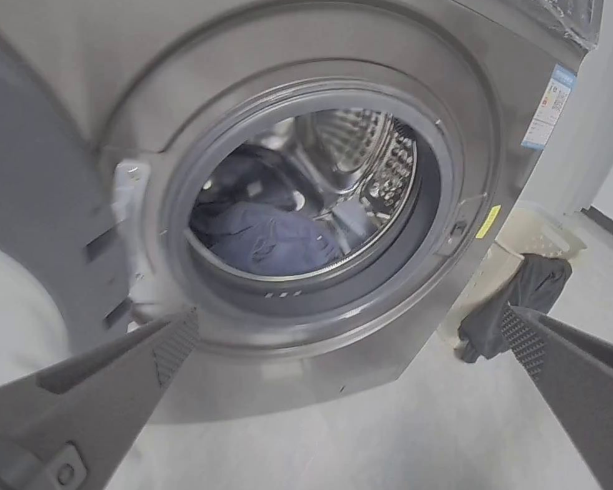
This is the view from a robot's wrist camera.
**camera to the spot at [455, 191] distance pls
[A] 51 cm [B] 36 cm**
B

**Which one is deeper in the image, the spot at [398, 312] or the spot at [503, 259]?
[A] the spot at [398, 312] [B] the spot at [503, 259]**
B

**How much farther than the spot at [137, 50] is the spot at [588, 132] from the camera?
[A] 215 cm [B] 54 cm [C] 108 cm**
C

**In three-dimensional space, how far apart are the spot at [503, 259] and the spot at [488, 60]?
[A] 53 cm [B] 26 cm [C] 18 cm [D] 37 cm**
A

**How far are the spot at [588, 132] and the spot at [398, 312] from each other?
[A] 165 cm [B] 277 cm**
A

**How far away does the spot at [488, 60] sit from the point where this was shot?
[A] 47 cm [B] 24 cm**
B

